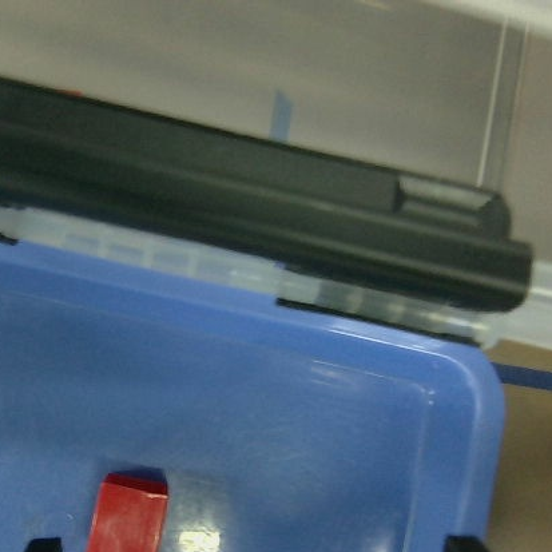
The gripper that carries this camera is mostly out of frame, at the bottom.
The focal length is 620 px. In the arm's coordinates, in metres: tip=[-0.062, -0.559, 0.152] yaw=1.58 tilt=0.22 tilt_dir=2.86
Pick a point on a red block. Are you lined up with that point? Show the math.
Red block: pixel (131, 507)
Where the gripper would land: (215, 468)
Offset right in the image ~ -0.040 m
Offset up in the image ~ -0.013 m
Image right, in the arm's axes = (cos(yaw), sin(yaw)) = (cos(1.58), sin(1.58)) = (-0.009, 1.000)
Image up, in the arm's axes = (-sin(yaw), cos(yaw)) = (-1.000, -0.009)
Move = offset right * image right + offset up * image up = -0.040 * (-0.009, 1.000) + (-0.013) * (-1.000, -0.009) = (0.013, -0.040) m
New position = tip + move = (-0.062, -0.559) + (0.013, -0.040) = (-0.049, -0.599) m
Length of the move = sqrt(0.013**2 + (-0.040)**2) = 0.042 m
Lined up (within 0.02 m)? 0.042 >= 0.02, so no
